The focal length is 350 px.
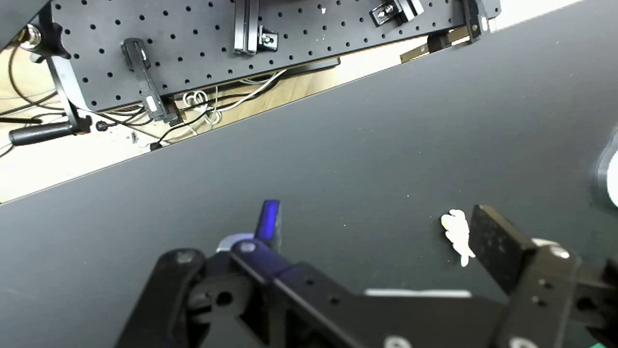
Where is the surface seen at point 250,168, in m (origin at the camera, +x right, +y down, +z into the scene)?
(-0.089, -0.011, 0.528)

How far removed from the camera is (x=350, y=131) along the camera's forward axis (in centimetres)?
55.8

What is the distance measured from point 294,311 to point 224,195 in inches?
17.80

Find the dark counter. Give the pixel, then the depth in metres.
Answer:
[348, 159], 0.564 metres

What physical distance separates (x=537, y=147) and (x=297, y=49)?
1.567 ft

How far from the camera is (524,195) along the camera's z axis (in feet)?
2.17

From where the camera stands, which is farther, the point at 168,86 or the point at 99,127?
the point at 99,127

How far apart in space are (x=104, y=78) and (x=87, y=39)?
4.8cm

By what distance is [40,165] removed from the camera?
1119 millimetres

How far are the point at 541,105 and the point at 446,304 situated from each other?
68.6 cm

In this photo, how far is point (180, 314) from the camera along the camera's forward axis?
0.280 feet

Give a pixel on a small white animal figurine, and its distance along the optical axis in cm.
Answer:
[456, 233], 61.2 cm

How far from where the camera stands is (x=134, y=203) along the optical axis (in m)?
0.49

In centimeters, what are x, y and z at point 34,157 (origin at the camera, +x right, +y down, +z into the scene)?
(-86.5, -5.7, 111.2)

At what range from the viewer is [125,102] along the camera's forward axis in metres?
0.47

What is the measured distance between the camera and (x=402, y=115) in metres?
0.57

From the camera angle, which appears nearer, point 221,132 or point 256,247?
point 256,247

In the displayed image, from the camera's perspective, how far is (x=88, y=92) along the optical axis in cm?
45.2

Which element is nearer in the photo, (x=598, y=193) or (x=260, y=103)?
(x=598, y=193)
